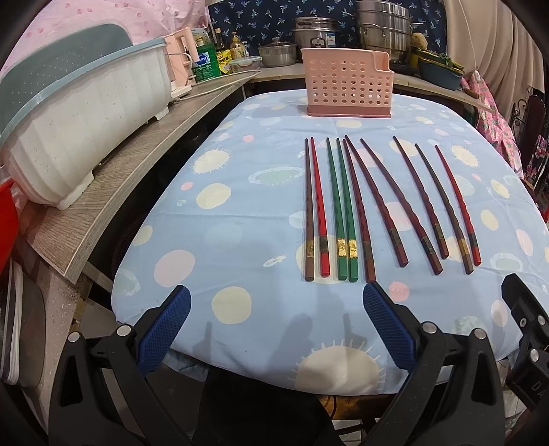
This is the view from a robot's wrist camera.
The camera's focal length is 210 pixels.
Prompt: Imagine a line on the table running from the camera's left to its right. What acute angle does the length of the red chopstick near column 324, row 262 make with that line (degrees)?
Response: 85°

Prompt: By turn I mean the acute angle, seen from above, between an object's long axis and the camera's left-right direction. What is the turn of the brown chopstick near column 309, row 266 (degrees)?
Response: 84°

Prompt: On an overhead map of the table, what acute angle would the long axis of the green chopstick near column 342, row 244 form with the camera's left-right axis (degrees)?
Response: 83°

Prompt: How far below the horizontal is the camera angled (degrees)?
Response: 49°

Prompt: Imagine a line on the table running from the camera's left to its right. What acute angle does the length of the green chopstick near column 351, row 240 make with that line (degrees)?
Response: 81°

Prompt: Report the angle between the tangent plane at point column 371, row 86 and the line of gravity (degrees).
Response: 1°

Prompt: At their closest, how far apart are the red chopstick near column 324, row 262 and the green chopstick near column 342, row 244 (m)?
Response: 0.008 m

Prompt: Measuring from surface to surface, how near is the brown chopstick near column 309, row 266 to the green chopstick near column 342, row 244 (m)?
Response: 0.022 m

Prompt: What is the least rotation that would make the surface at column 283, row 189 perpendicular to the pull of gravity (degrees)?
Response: 0°

